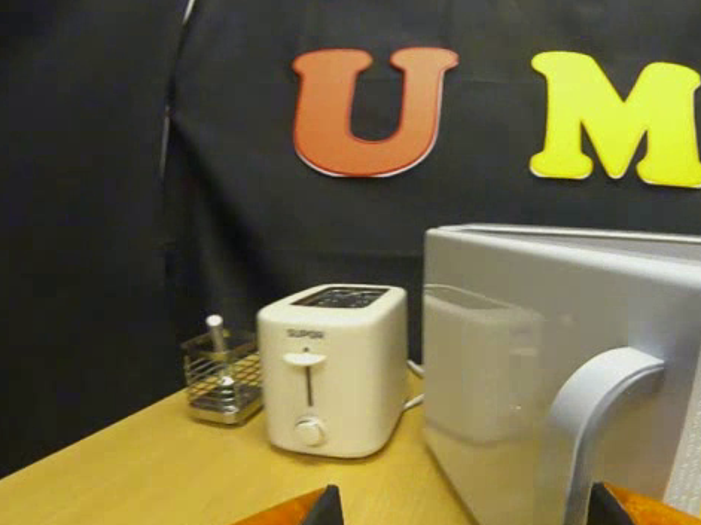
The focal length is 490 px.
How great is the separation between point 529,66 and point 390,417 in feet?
2.448

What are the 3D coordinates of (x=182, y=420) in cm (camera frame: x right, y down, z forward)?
(-21.6, 20.7, 52.9)

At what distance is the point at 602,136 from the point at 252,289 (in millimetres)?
733

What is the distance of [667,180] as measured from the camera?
0.707 m

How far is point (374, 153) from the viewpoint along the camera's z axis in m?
0.851

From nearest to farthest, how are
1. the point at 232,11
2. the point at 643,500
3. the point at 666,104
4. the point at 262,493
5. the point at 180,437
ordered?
the point at 643,500, the point at 262,493, the point at 180,437, the point at 666,104, the point at 232,11

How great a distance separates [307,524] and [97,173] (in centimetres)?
83.9

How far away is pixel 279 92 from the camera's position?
2.889 ft

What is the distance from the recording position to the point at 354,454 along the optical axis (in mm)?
427

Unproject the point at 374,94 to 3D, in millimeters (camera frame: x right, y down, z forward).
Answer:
(30, -360, 854)

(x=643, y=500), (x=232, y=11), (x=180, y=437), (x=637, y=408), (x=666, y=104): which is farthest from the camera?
(x=232, y=11)

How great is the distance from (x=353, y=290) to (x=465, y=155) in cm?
41.2

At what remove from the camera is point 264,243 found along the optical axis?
894 millimetres

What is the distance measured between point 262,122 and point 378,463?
2.380 ft

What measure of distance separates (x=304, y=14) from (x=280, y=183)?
418 mm

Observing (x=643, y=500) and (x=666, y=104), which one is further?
(x=666, y=104)

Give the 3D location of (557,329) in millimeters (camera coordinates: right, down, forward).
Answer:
(87, 32, 186)

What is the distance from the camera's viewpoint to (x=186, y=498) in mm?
352

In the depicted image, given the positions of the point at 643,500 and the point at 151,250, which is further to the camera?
the point at 151,250

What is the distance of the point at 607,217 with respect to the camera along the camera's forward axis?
74.4 cm

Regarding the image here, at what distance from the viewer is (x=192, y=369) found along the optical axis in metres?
0.536

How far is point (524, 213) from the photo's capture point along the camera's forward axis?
2.588 ft

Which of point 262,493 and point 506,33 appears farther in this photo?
point 506,33
